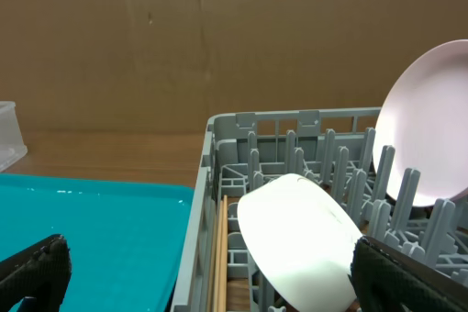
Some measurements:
Looking at the image, how far left or right of the fingertips is the grey dish rack at (454, 239)?
a. left: 0.240 m
b. right: 0.240 m
Answer: b.
What depth would a depth sensor at the camera report for the grey dish rack at (454, 239)?
a. 2.821 m
b. 0.291 m
c. 1.323 m
d. 0.620 m
Answer: b.
